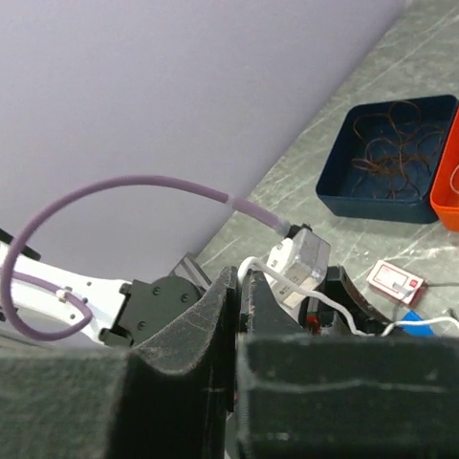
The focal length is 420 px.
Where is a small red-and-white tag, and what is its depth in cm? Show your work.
Position in the image: (398, 279)
Endpoints: (370, 272), (421, 295)
Size in pixels = sqrt((421 - 370)**2 + (295 - 272)**2) = 56 px
Real size ~ 7.3 cm
Distance from the camera = focal length * real size / size in pixels = 420 * 7.3 / 56 = 54.8 cm
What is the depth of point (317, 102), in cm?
86.4
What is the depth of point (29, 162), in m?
0.631
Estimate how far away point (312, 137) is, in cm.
81.8
